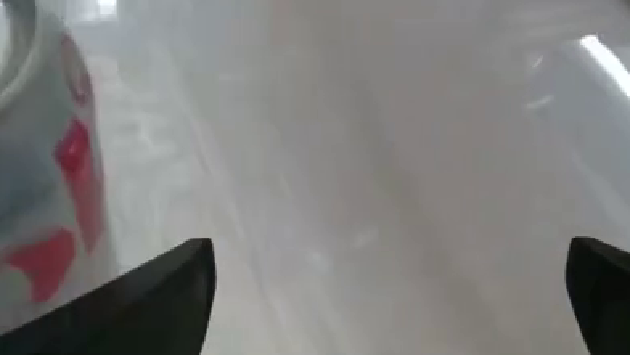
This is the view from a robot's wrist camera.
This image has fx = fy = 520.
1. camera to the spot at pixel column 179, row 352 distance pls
3.6 in
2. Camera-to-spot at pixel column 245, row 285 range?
7.9 in
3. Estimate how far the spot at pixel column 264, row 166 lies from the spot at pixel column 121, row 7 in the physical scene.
4.4 in
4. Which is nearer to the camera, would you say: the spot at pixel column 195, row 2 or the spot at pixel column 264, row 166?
The spot at pixel column 264, row 166
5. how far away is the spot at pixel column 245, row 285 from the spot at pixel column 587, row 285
5.3 in
